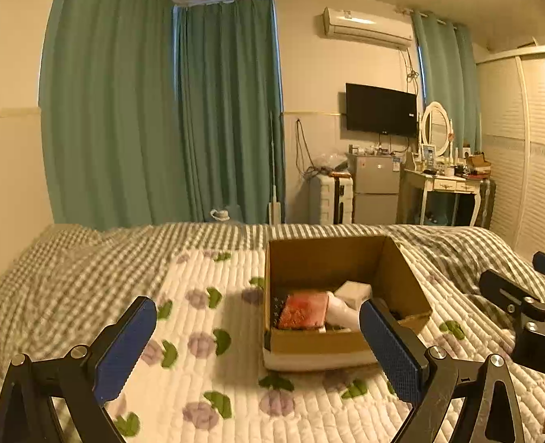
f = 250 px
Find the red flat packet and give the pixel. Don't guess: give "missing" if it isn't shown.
(303, 309)
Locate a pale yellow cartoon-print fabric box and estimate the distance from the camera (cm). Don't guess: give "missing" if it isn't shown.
missing
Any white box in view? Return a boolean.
true
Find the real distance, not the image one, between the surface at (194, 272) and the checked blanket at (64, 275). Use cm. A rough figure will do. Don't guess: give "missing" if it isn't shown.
26 cm
